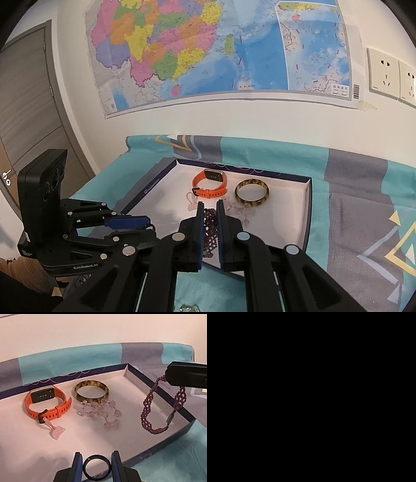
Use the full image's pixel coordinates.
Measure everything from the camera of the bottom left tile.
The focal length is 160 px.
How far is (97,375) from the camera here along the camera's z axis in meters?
0.318

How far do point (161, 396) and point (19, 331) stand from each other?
0.301 metres

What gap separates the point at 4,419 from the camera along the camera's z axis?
0.718 feet

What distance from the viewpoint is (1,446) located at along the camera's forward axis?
181 millimetres

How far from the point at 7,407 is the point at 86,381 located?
0.153m

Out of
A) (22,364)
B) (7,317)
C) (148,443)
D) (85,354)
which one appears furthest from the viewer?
(85,354)

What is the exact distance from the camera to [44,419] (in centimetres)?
21.7

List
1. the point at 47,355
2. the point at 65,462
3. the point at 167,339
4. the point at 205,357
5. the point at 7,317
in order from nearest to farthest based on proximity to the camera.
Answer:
the point at 65,462
the point at 7,317
the point at 47,355
the point at 167,339
the point at 205,357

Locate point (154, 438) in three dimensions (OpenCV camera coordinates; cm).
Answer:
(7.6, 5.8, 22.6)

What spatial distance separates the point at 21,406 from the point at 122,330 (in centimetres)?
31.3

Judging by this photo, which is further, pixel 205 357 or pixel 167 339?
pixel 205 357

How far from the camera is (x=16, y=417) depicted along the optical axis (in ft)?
0.739

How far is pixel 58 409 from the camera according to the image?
225 millimetres

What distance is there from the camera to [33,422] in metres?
0.223

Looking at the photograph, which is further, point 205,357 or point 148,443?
point 205,357

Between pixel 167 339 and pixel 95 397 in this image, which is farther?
pixel 167 339

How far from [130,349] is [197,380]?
33.4 centimetres

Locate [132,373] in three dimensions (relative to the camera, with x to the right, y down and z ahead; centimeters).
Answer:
(6.1, -5.2, 33.8)

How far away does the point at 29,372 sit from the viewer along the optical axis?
31.3 cm

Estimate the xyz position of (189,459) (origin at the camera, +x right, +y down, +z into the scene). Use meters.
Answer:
(0.127, 0.085, 0.200)

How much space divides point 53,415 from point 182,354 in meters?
0.535

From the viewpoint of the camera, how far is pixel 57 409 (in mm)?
225

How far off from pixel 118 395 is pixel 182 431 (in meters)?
0.133
